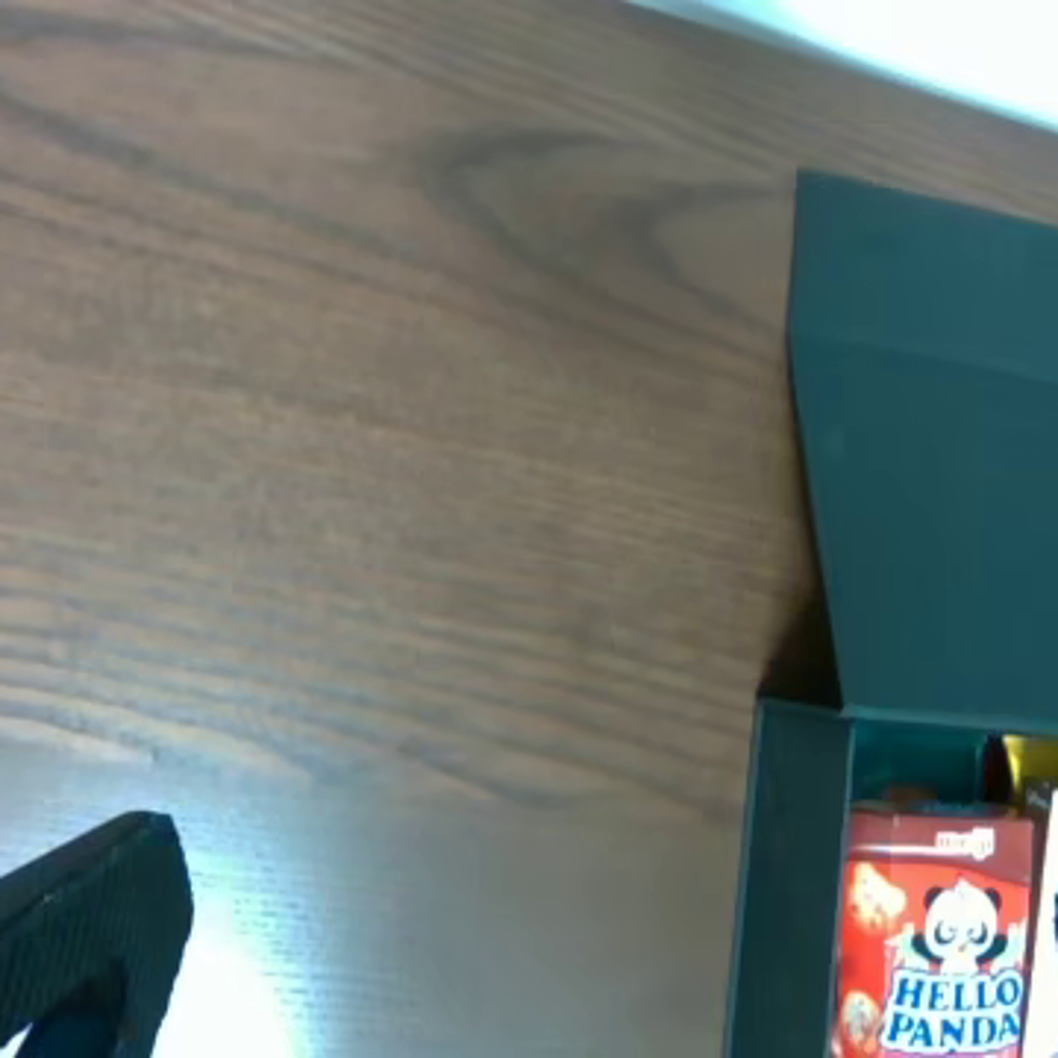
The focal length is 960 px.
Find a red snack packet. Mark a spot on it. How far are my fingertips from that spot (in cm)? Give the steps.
Where the fingertips would meet: pixel (605, 867), depth ≈ 9.5 cm
Red snack packet: pixel (938, 868), depth ≈ 33.2 cm
Ahead = object depth - fingertip depth = 33.2 - 9.5 = 23.7 cm
Right of the fingertips ≈ 11.4 cm
Down from the fingertips ≈ 8.5 cm
Distance = √(ahead² + right² + down²) = √(23.7² + 11.4² + 8.5²) = 27.6 cm
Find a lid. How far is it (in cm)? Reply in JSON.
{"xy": [1035, 618], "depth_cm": 38.1}
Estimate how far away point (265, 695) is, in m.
0.368
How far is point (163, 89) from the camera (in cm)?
37.6
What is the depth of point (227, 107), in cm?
38.1
